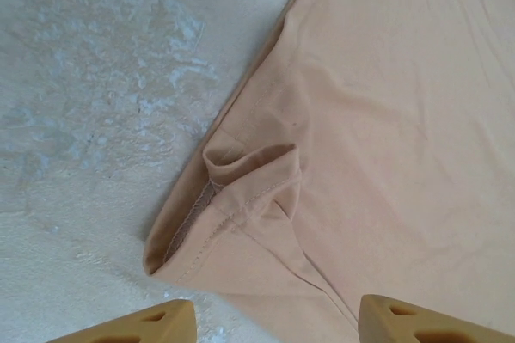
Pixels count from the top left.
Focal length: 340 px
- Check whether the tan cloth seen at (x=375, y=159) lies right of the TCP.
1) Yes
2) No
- 1
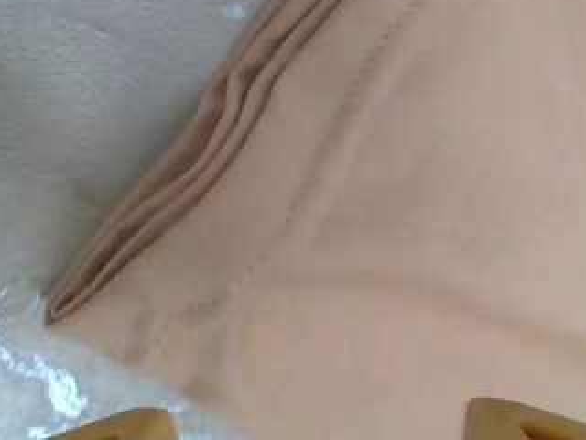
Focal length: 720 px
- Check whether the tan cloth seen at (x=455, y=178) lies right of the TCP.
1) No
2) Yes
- 2
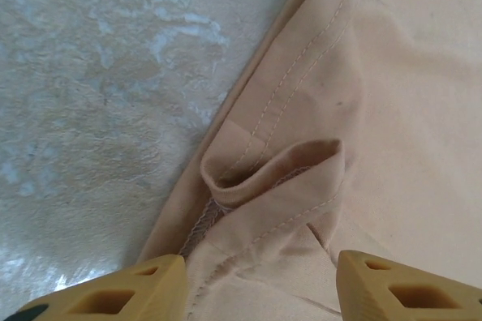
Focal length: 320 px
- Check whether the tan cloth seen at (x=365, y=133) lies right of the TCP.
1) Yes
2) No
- 1
